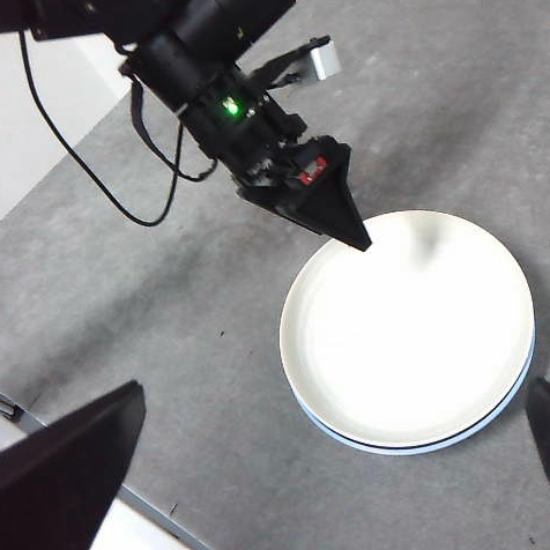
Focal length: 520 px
How far left or right should I steer the arm to line up with the white plate at (x=407, y=335)? No need to be exact. Probably 6 centimeters to the right.
please estimate depth for the white plate at (x=407, y=335)
No need to be exact. Approximately 43 centimeters.
Which way should I jog the tool to line it up with the black arm mount, left or right? Easy: left.
My camera shows the black arm mount; should I move up or down in this frame to point straight at it? Go up.
